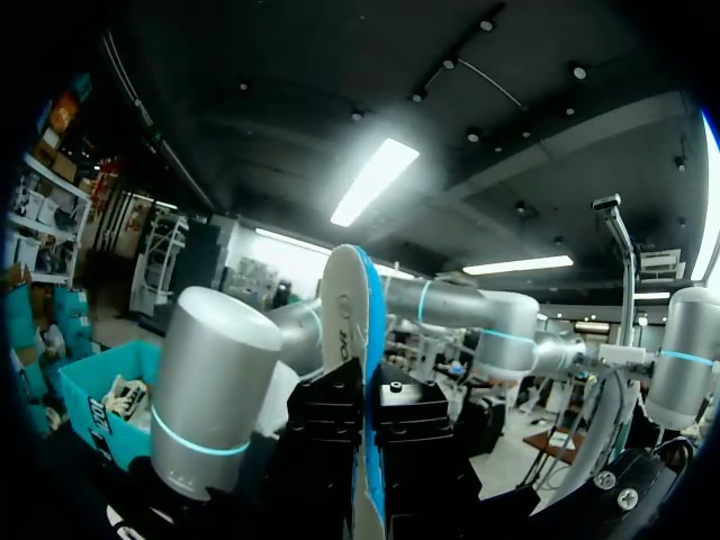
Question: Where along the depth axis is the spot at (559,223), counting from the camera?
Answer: 249.3 cm.

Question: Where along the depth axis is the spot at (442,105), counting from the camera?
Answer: 160.7 cm.

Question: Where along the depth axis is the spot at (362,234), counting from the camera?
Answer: 451.2 cm.

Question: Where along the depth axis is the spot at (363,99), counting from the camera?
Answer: 176.3 cm.

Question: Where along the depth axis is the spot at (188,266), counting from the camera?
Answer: 145.5 cm.

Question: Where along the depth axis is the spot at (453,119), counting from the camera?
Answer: 172.8 cm.

